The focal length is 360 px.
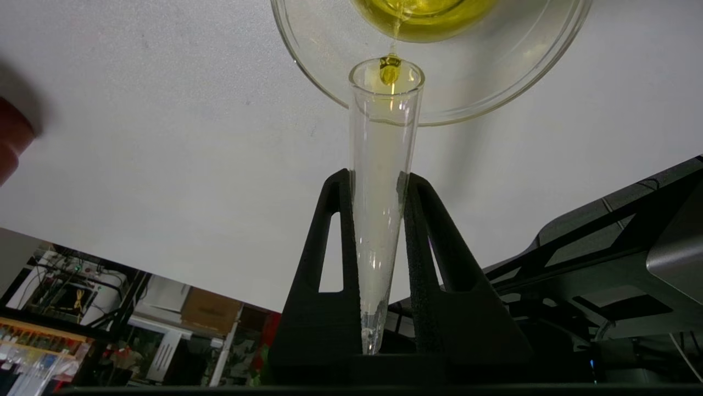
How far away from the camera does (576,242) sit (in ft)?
1.001

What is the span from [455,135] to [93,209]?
37.1 cm

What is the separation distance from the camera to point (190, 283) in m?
0.527

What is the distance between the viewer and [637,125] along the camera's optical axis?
0.168m

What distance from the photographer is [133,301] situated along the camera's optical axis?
214.1cm

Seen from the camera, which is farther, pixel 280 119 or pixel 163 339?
pixel 163 339

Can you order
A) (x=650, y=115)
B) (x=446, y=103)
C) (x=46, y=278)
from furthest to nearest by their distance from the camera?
(x=46, y=278)
(x=650, y=115)
(x=446, y=103)

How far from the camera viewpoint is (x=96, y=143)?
0.264 metres

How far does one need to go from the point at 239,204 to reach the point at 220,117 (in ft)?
0.336

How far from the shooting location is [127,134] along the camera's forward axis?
9.76 inches

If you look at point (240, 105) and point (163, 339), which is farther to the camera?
point (163, 339)

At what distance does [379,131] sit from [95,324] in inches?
89.34

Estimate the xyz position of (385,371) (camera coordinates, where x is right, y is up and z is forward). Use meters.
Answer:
(0.007, -0.031, 0.062)

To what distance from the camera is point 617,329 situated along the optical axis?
364 mm

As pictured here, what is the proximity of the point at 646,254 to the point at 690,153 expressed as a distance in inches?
4.52

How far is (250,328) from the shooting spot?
342.5 centimetres

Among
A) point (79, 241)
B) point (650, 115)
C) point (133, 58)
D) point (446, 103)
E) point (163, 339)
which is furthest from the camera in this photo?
point (163, 339)

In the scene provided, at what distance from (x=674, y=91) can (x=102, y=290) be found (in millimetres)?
2844

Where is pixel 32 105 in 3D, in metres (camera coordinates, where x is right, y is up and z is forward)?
(-0.216, 0.061, 0.240)

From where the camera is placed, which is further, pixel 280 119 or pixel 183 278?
pixel 183 278

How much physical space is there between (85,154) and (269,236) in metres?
0.164

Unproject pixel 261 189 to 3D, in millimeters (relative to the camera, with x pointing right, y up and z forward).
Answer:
(-67, 5, 275)

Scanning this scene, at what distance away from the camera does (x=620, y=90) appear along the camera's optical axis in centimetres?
15.5
